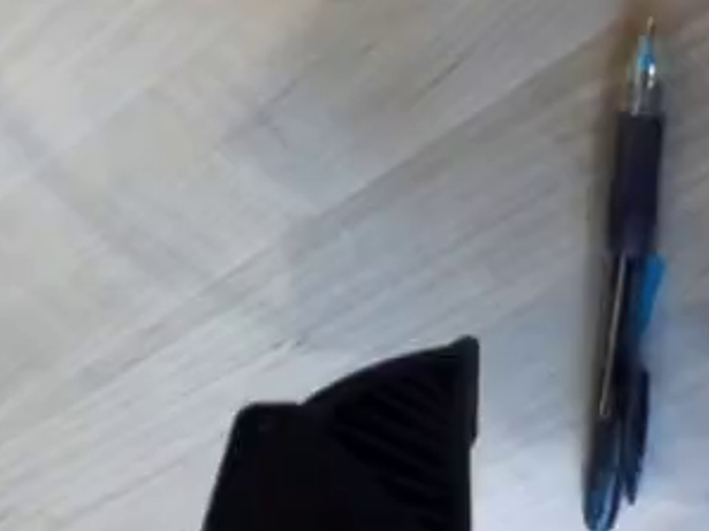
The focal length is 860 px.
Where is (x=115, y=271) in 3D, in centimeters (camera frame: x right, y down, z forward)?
(-5.9, 0.2, 22.8)

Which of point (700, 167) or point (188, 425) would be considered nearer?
point (700, 167)

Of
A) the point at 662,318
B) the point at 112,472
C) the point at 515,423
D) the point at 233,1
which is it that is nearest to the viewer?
the point at 233,1

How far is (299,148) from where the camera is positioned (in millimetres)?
206

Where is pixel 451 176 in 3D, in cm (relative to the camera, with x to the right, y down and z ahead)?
(2.3, -2.1, 20.4)

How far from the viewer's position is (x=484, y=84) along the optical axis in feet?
0.64

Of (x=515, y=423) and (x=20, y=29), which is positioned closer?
(x=20, y=29)

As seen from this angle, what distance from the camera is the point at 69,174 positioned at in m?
0.22

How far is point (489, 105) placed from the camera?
196 mm

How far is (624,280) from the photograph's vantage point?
0.670ft

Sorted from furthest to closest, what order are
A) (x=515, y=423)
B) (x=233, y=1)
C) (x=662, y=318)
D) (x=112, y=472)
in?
(x=112, y=472) > (x=515, y=423) > (x=662, y=318) > (x=233, y=1)

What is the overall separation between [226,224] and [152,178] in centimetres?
1.9

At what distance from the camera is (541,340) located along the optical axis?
221 mm

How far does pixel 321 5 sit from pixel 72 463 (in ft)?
0.49

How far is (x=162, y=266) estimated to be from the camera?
0.23 meters

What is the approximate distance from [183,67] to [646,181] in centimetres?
10.6

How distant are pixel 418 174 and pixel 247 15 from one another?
0.165 feet

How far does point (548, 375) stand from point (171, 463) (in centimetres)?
11.1

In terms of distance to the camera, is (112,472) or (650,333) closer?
(650,333)

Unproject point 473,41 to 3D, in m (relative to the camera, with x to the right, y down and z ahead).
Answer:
(0.026, -0.049, 0.190)

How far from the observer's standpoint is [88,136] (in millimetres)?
212

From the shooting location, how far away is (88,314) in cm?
23.4

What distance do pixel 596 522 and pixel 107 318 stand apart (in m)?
0.14
